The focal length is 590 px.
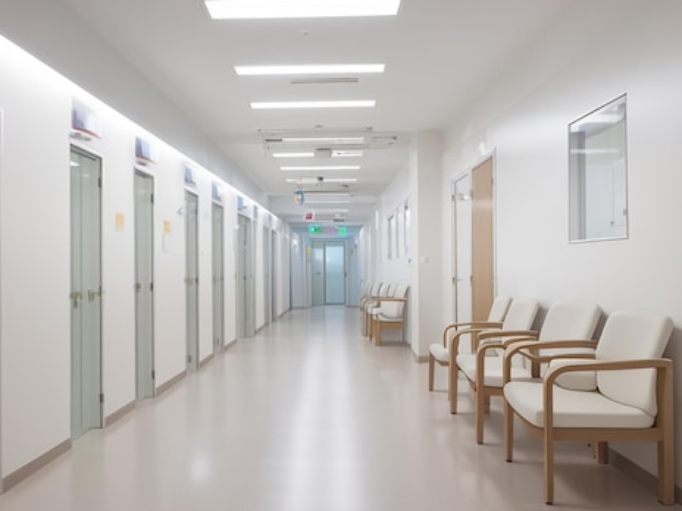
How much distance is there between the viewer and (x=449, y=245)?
8.20 metres

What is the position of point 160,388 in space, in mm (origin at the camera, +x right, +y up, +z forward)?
(-1984, -1466, 6458)

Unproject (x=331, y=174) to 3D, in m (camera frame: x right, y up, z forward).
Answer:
(-0.20, 1.67, 12.06)

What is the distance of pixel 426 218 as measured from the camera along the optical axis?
8651mm

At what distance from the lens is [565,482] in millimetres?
3659

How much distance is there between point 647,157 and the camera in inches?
141

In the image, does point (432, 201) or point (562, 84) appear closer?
point (562, 84)

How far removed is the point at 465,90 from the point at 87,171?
4.00 m

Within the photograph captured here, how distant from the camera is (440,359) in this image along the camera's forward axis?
5943 mm

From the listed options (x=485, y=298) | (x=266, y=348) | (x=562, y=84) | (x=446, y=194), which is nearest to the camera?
(x=562, y=84)

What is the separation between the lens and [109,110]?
5253mm

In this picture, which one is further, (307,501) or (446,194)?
(446,194)

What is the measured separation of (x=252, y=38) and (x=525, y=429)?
13.1ft

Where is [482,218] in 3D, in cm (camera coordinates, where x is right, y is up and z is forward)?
(161, 43, 673)

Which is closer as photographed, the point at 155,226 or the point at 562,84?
the point at 562,84

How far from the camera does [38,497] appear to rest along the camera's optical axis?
343 centimetres

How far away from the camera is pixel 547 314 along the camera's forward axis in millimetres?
4620

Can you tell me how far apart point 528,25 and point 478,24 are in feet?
1.39

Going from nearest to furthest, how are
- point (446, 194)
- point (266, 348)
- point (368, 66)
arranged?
point (368, 66) → point (446, 194) → point (266, 348)

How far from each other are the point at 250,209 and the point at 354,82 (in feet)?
21.7

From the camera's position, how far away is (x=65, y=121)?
441 cm

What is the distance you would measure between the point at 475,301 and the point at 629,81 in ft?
12.0

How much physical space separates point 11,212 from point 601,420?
12.2 ft
